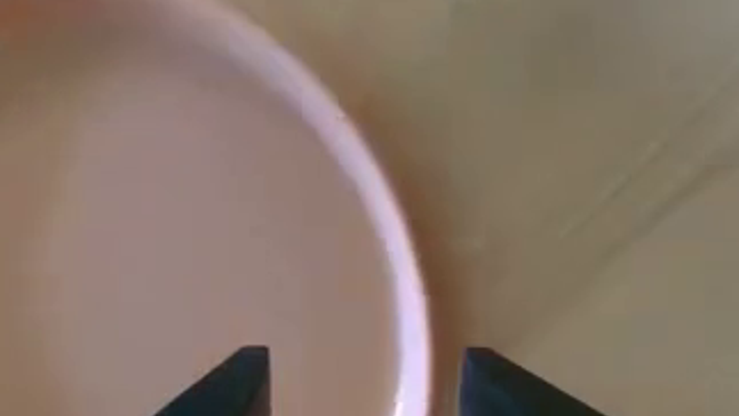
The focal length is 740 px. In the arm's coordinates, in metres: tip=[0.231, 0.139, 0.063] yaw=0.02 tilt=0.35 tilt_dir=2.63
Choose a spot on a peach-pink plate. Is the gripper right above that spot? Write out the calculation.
Peach-pink plate: at (106, 204)
Going straight down, the gripper lands at: (445, 274)
Gap right in the picture ≈ -0.095 m
Gap up in the picture ≈ 0.016 m
Picture right, in the arm's axes = (cos(yaw), sin(yaw)) = (cos(0.02), sin(0.02)) = (1.000, 0.020)
Picture up, in the arm's axes = (-sin(yaw), cos(yaw)) = (-0.020, 1.000)
Move = gap right × picture right + gap up × picture up = -0.095 × (1.000, 0.020) + 0.016 × (-0.020, 1.000) = (-0.095, 0.014) m
Target = tip + move = (0.231, 0.139) + (-0.095, 0.014) = (0.136, 0.153) m
Length of the move = √((-0.095)² + 0.014²) = 0.096 m
Lined up (within 0.02 m)? 0.096 ≥ 0.02, so no
